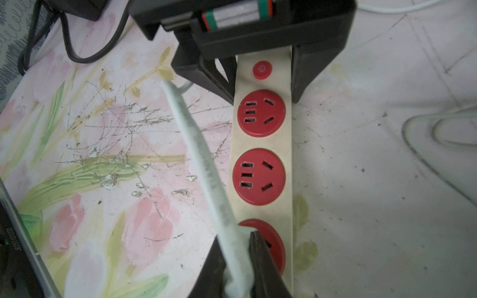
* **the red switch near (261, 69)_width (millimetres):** 16
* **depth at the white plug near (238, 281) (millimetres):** 64
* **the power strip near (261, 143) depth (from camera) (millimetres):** 121
